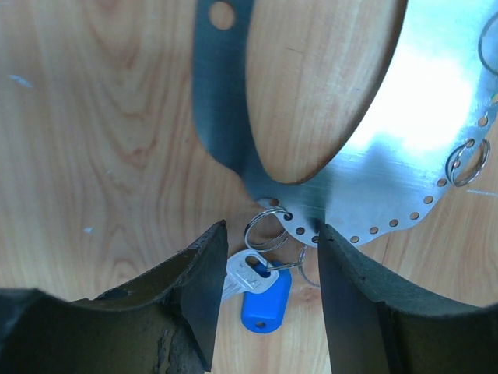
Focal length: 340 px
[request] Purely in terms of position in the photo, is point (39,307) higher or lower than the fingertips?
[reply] lower
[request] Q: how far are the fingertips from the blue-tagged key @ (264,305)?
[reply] around 4.9 cm
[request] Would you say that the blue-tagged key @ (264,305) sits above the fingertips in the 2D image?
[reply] no
